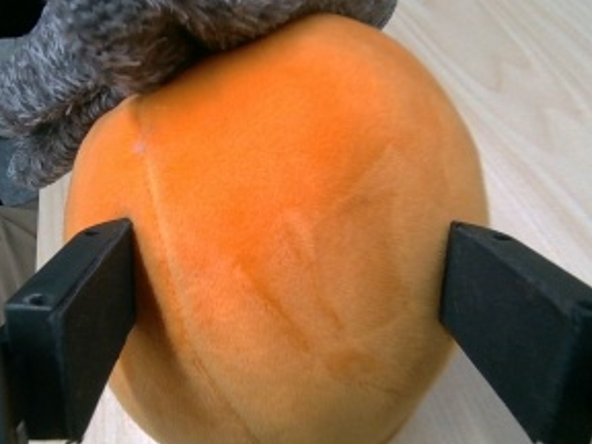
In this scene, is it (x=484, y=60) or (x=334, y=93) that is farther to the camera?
(x=484, y=60)

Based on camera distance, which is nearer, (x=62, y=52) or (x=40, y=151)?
(x=62, y=52)

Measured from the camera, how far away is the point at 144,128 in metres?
0.11

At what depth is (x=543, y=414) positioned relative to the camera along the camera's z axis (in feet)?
0.23

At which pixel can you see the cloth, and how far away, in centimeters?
(179, 19), 10.1 centimeters

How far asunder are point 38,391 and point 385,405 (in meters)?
0.08

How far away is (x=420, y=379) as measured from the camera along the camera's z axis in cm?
10.2

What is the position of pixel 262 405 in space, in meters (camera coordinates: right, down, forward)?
(-0.008, 0.040, 0.099)

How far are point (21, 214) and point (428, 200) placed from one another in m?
0.32

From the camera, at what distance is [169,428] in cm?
9.1

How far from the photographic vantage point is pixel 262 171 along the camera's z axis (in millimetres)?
97

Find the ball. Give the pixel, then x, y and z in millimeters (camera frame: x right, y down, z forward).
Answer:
(282, 235), at (-3, 3, 96)

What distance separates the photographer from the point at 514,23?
0.844ft

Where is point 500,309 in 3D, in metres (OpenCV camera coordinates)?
(0.034, 0.015, 0.080)

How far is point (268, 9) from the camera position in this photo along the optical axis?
0.11 meters

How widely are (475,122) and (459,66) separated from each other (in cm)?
4.0

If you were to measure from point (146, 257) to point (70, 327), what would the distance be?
0.03 metres

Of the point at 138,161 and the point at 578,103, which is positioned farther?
the point at 578,103

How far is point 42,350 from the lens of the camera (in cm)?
5.8
